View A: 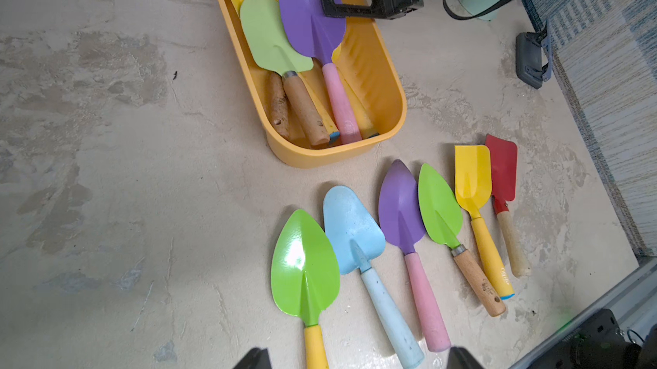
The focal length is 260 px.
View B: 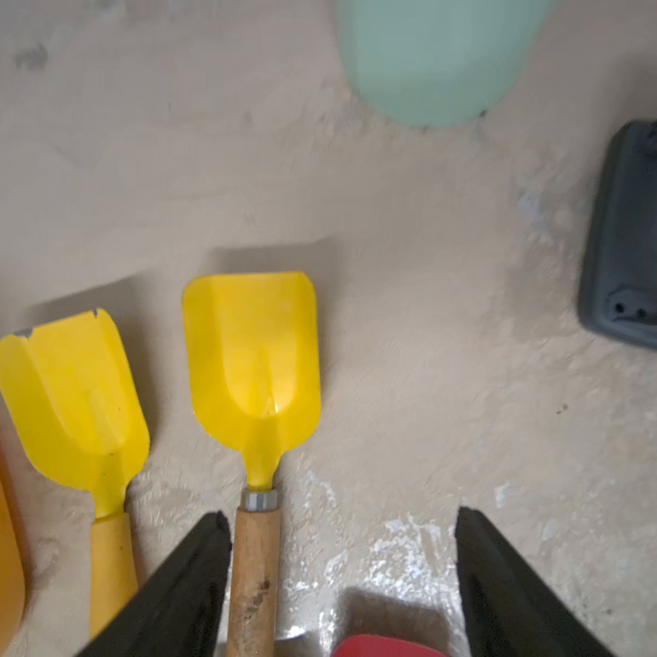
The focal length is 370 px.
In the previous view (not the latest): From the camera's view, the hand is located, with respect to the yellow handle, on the left.
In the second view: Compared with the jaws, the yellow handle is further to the left in the image.
